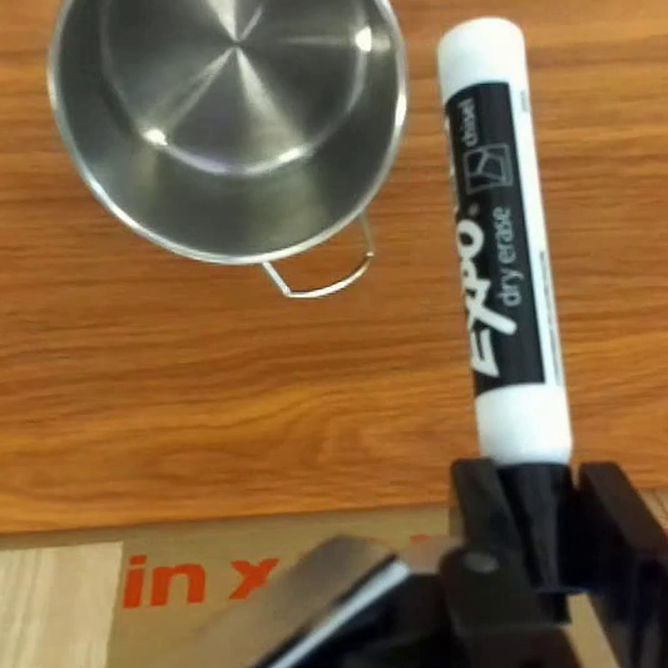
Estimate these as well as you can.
**Question:** Width of the marker please. Tell me briefly.
**Answer:** Around 1.7 cm, I'd say.

**Question:** closest to cam between the marker and the silver pot? Tell me briefly.
**Answer:** Going with the marker.

**Question:** So how far is the silver pot located at (224, 63) from the marker located at (504, 261)? Tell me briefly.
**Answer:** Close to 18.3 cm.

